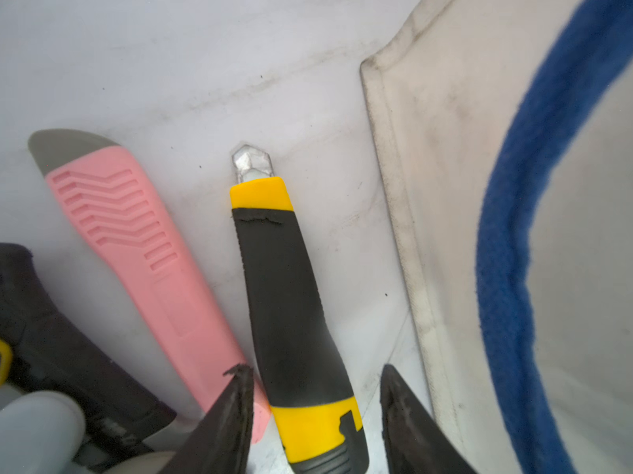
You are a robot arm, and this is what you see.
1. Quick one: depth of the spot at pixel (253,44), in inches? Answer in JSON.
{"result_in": 6.1}
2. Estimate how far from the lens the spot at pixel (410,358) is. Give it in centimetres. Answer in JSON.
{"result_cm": 15.7}
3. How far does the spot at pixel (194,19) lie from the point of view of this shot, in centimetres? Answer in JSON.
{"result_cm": 14.8}
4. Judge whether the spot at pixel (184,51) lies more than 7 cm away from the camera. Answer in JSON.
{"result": true}
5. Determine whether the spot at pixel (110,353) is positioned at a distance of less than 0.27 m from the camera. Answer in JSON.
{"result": true}
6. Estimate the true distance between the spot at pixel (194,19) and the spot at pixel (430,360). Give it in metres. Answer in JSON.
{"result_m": 0.226}
